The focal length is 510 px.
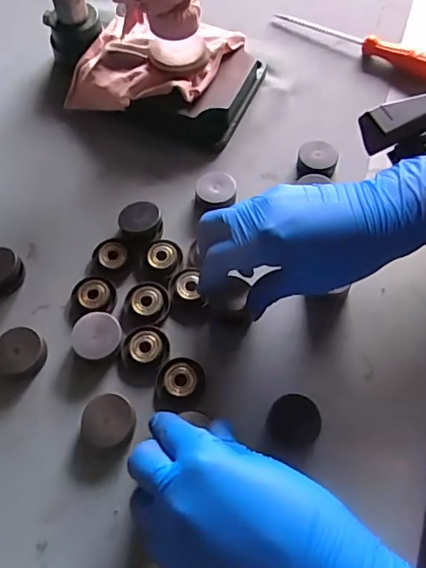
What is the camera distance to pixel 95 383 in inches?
14.15

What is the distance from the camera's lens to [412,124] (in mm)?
328

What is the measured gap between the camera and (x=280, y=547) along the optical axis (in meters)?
0.243

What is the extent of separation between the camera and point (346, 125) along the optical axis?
446 millimetres

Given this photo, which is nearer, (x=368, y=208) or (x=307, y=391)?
(x=368, y=208)

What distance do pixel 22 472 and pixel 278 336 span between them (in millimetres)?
186

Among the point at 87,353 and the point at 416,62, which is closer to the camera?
the point at 87,353

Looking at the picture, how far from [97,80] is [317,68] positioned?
21.2cm

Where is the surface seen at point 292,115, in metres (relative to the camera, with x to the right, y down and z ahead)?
(0.074, -0.156, 0.458)

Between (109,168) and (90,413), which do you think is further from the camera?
(109,168)

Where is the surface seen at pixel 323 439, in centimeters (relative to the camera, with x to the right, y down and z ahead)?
(7.2, 10.0, 34.3)

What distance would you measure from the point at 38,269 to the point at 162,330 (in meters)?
0.110

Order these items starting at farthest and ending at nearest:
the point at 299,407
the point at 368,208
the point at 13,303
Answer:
the point at 13,303
the point at 299,407
the point at 368,208

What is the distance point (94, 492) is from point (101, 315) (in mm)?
110

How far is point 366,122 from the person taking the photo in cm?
34.2

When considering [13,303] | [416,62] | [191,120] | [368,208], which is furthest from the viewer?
[416,62]

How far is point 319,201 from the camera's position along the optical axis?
0.306 m

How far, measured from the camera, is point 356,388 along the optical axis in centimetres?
35.7

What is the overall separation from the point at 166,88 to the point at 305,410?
0.277m

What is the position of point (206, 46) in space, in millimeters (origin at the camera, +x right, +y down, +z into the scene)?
(-6, -214, 441)

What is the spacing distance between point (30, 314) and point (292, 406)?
197 millimetres

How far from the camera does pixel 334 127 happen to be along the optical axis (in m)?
0.448

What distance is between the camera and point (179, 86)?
416mm
